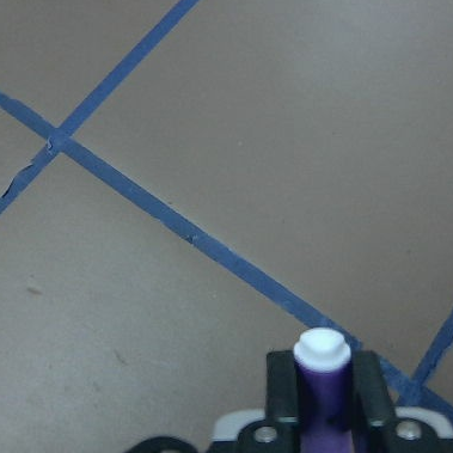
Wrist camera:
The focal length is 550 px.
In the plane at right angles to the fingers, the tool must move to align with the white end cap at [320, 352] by 1 millimeter left and 17 millimeters up.
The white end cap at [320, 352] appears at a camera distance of 141 millimeters.
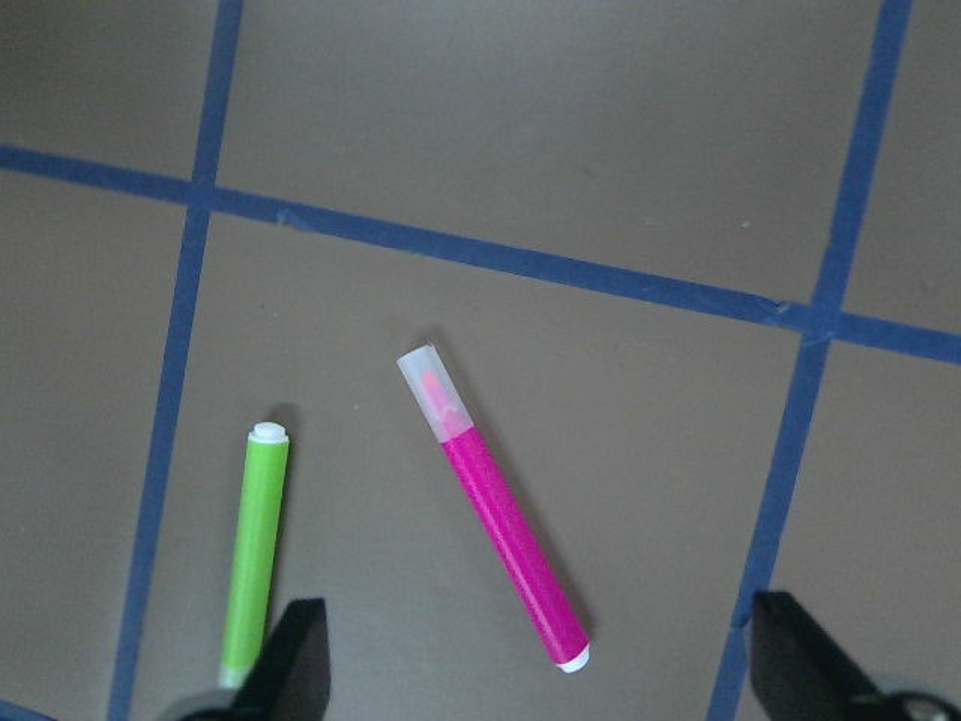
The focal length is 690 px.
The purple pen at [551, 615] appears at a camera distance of 254 millimeters.
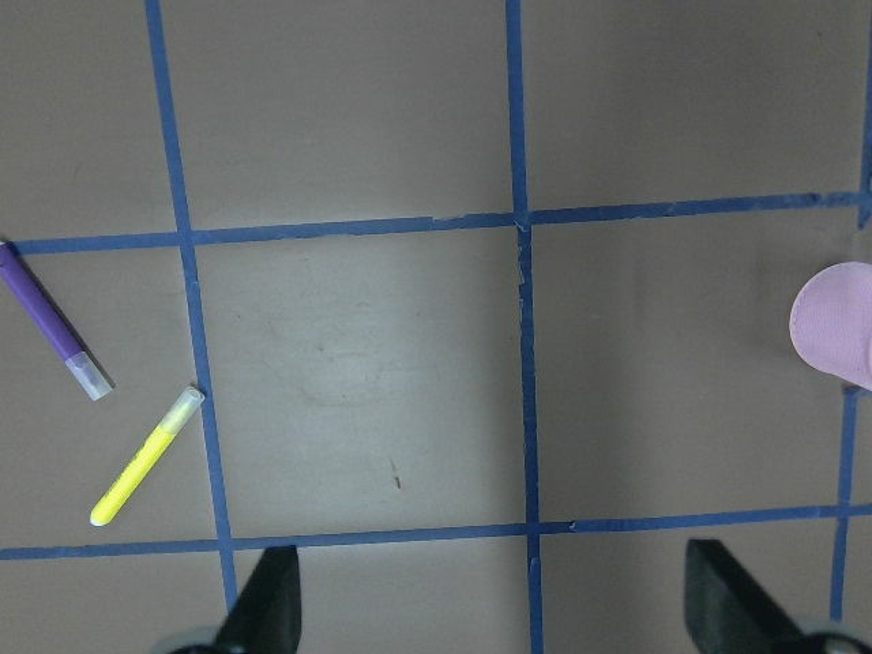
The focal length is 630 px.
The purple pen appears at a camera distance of 449 millimeters.
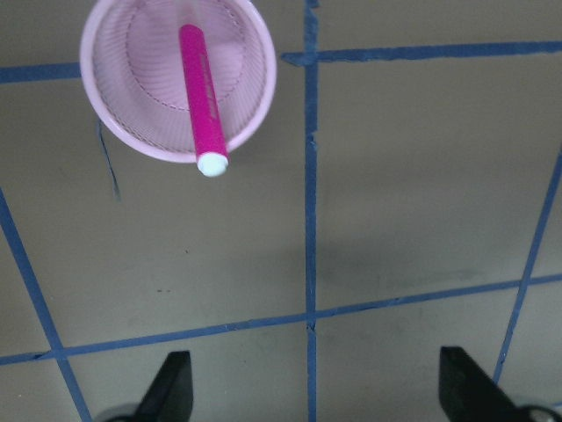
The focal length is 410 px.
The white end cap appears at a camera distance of 196 millimeters.
